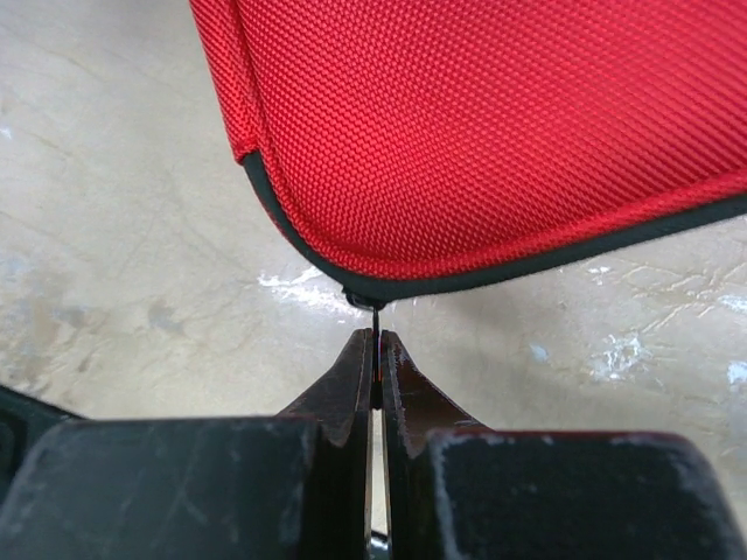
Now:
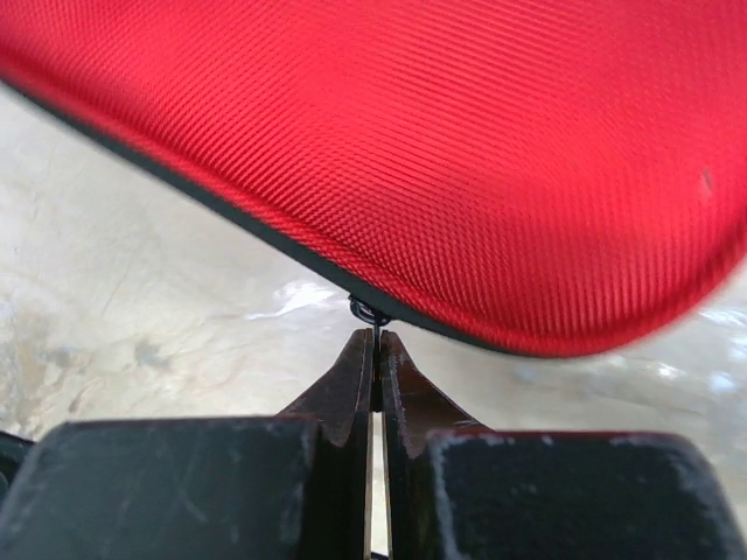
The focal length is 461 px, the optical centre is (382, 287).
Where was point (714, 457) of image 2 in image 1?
[725, 450]
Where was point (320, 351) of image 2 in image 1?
[334, 321]
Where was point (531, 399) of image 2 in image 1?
[544, 380]
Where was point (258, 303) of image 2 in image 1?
[276, 270]
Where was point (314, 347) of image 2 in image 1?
[329, 316]
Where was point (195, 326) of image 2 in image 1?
[211, 290]
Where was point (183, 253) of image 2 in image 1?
[205, 217]
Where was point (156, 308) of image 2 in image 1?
[174, 271]
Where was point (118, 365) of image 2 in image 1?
[131, 326]
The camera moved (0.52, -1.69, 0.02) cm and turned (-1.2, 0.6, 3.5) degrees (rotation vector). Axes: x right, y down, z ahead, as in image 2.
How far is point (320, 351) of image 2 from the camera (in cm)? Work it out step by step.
In image 1: (334, 321)
Lens distortion: small
Corrected for the turn = (334, 321) rotated by (1.2, -0.6, -3.5) degrees = (331, 314)
Disparity in y = 314 − 351 = -37 px
Pixels from centre = 314 − 287 = 27 px
Depth = (focal length × move down − pixels from centre × move ahead) ÷ disparity = (461 × (-1.69) − 27 × 0.02) ÷ (-37) = (-779.09 − 0.54) ÷ (-37) = -779.63 ÷ (-37) = 21.1 cm
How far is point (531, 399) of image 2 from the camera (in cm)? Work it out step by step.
In image 1: (544, 380)
Lens distortion: small
Corrected for the turn = (544, 380) rotated by (1.2, -0.6, -3.5) degrees = (543, 360)
Disparity in y = 360 − 399 = -39 px
Pixels from centre = 360 − 287 = 73 px
Depth = (focal length × move down − pixels from centre × move ahead) ÷ disparity = (461 × (-1.69) − 73 × 0.02) ÷ (-39) = (-779.09 − 1.46) ÷ (-39) = -780.55 ÷ (-39) = 20.0 cm
